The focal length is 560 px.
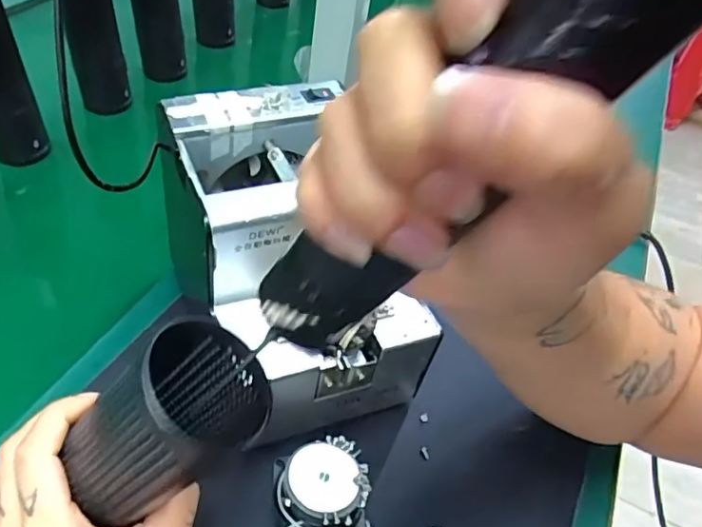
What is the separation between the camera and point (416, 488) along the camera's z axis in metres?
0.350

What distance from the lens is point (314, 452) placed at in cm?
32.3

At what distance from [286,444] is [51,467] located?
0.159 m

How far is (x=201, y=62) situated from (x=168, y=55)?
125 mm

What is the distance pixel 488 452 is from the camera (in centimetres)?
37.6

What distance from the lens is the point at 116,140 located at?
2.100 ft

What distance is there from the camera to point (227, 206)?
0.289m

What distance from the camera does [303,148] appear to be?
1.229ft

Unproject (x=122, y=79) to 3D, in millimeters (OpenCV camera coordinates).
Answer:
(-264, -211, 616)

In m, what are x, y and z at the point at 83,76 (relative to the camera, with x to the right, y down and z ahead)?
(-0.300, -0.208, 0.593)

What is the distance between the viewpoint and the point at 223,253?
0.292 meters

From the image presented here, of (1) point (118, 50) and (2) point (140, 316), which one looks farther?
(1) point (118, 50)

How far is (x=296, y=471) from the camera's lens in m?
0.313

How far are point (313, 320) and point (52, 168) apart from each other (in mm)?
512

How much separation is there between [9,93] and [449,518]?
0.505 m

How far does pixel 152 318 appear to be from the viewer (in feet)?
1.346

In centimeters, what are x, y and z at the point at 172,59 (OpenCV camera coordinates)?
(-22.9, -25.8, 69.1)

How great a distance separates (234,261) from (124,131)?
430 mm

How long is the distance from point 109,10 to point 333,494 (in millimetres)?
534

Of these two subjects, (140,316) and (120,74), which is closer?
(140,316)
